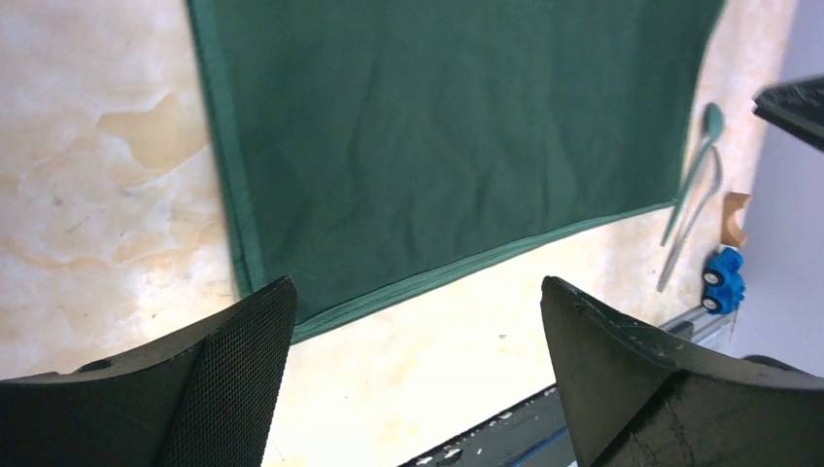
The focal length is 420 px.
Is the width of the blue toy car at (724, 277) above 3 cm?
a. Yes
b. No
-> a
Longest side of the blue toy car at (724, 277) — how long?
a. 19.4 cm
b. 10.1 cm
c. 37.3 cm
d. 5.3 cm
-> b
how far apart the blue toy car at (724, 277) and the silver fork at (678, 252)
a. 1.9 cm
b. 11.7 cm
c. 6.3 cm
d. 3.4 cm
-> b
